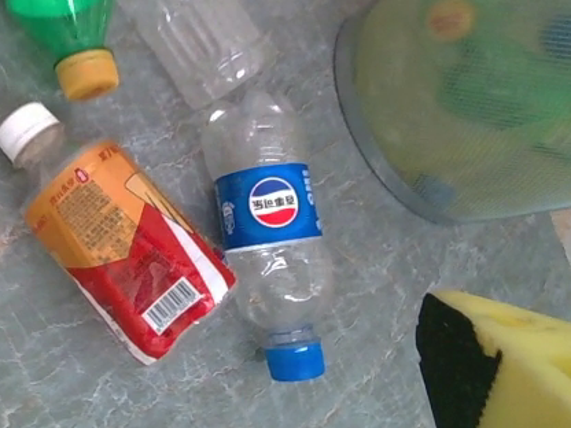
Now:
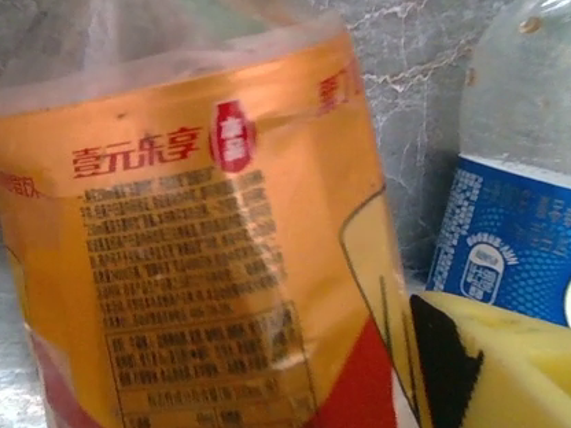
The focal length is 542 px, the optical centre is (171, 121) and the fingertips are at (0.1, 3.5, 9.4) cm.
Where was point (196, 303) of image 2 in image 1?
[94, 217]
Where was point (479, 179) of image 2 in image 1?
[217, 185]
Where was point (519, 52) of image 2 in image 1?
[210, 135]
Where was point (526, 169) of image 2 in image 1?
[226, 173]
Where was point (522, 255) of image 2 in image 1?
[234, 202]
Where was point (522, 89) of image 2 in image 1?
[214, 147]
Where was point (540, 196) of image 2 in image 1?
[231, 178]
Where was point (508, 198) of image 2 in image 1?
[225, 185]
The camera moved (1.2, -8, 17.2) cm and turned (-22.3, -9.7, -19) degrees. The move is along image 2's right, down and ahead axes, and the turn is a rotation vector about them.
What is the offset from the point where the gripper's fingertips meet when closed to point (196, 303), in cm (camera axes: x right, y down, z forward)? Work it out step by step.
Match in image 1: (94, 217)
Lens distortion: small
Without the rotation = (94, 217) rotated by (22.3, 9.7, 19) degrees = (194, -9)
Parallax in y = -9 - 303 = -312 px
Pixels from centre = -9 - 121 = -130 px
Depth = (focal length × move down - pixels from centre × move ahead) / parallax = (542 × (-8) - (-130) × 17.2) / (-312) = (-4336 - (-2236)) / (-312) = -2100 / (-312) = 6.7 cm
Right of the camera = (x - centre x) × depth / focal length = (196 - 171) × 6.7 / 542 = 0.3 cm
Down from the camera = (y - centre y) × depth / focal length = (303 - 121) × 6.7 / 542 = 2.2 cm
Offset = (right, down, depth) - fingertips = (0.3, 2.2, 6.7) - (0.1, 3.5, 9.4) = (0.2, -1.3, -2.7) cm
Between the fingers? no
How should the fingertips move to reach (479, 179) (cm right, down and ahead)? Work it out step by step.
Match in image 1: (217, 185)
Lens distortion: small
Without the rotation = (217, 185) rotated by (22.3, 9.7, 19) degrees = (325, 1)
Parallax in y = 1 - 179 = -178 px
Pixels from centre = 1 - 121 = -120 px
Depth = (focal length × move down - pixels from centre × move ahead) / parallax = (542 × (-8) - (-120) × 17.2) / (-178) = (-4336 - (-2064)) / (-178) = -2272 / (-178) = 12.8 cm
Right of the camera = (x - centre x) × depth / focal length = (479 - 171) × 12.8 / 542 = 7.3 cm
Down from the camera = (y - centre y) × depth / focal length = (179 - 121) × 12.8 / 542 = 1.4 cm
Offset = (right, down, depth) - fingertips = (7.3, 1.4, 12.8) - (0.1, 3.5, 9.4) = (7.2, -2.1, 3.4) cm
Between the fingers? no
